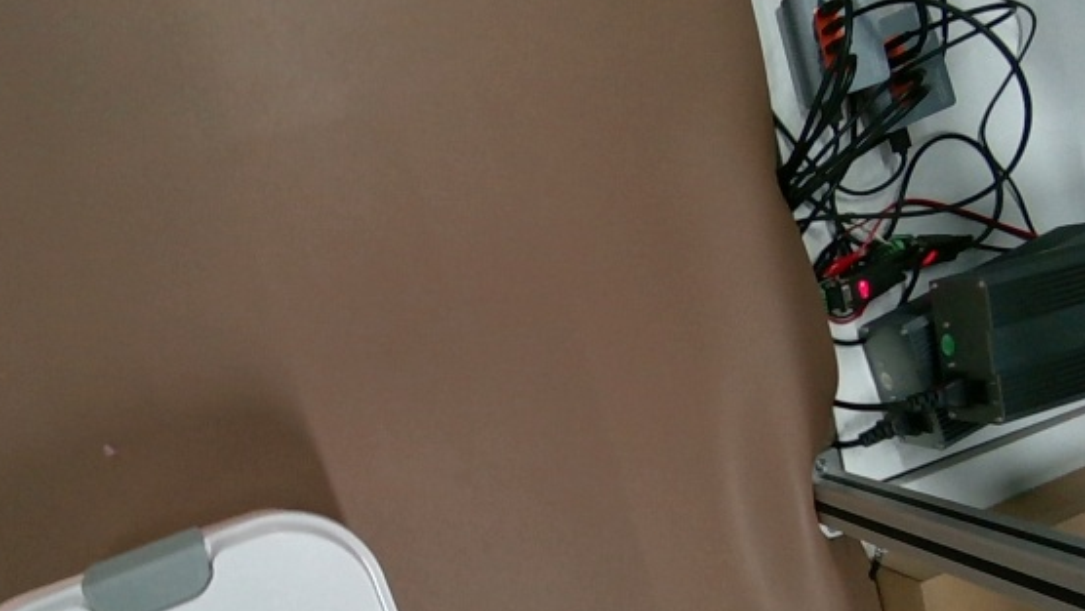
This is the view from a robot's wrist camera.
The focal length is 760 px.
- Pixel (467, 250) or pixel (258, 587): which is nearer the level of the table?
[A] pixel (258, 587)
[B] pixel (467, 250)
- [B]
